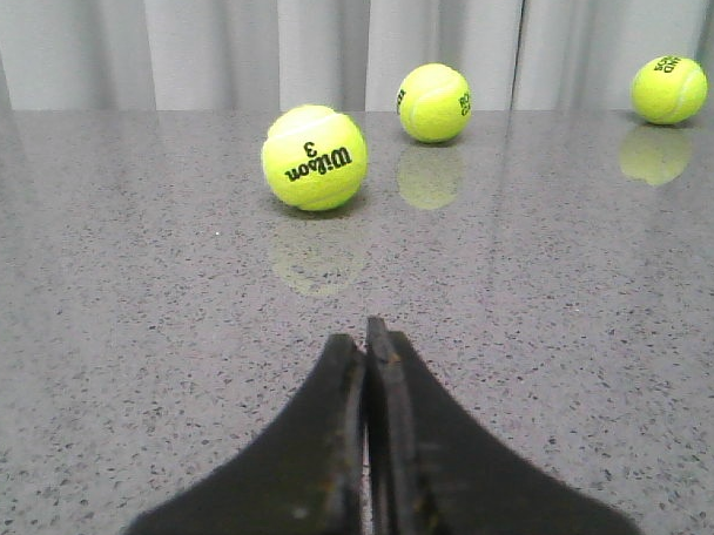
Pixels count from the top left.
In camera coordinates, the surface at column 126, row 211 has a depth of 40.0 cm.
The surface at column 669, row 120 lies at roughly 56.5 cm from the camera.
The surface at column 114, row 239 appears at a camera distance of 36.0 cm.
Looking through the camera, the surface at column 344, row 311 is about 28.2 cm away.
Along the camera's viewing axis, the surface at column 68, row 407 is 22.7 cm out.
